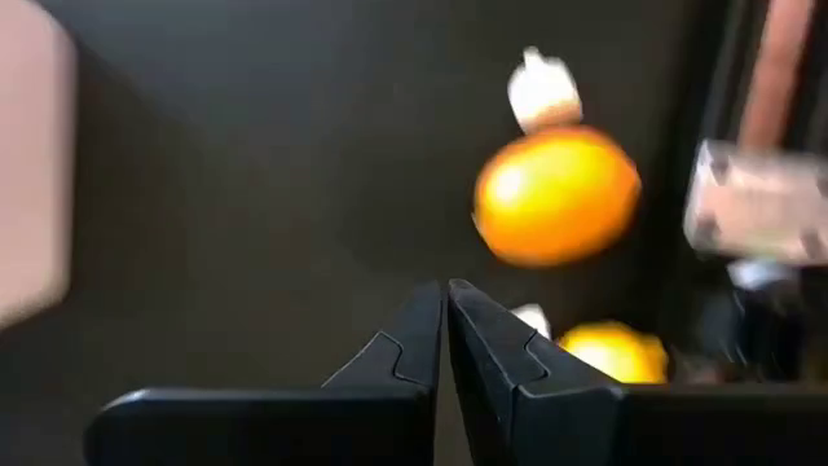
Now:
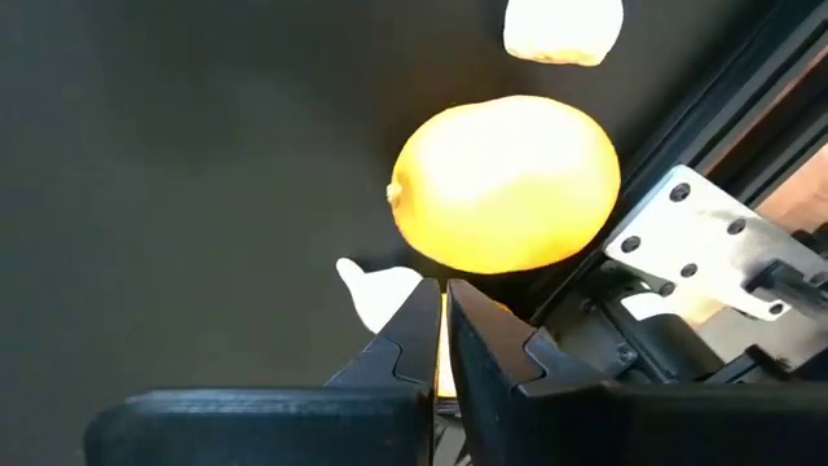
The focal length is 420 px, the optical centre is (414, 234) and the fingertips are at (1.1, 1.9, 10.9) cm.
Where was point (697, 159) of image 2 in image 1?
[724, 131]
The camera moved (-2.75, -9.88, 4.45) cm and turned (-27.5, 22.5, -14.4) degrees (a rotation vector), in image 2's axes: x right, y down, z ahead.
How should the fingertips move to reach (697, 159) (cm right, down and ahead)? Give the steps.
Match in image 1: (724, 131)
Lens distortion: small
Corrected for the turn = (724, 131) rotated by (27.5, -22.5, 14.4) degrees = (591, -10)
Shift in y = -10 − 159 = -169 px
Pixels from centre = -10 − 234 = -244 px
Depth = (focal length × move down − pixels from centre × move ahead) ÷ shift = (420 × (-9.88) − (-244) × 4.45) ÷ (-169) = (-4149.6 − (-1085.8)) ÷ (-169) = -3063.8 ÷ (-169) = 18.1 cm
Right of the camera ≈ 12.4 cm
Down from the camera ≈ -3.2 cm
Offset = (right, down, depth) − fingertips = (12.4, -3.2, 18.1) − (1.1, 1.9, 10.9) = (11.3, -5.1, 7.2) cm
Is that point where the fingertips would close? no
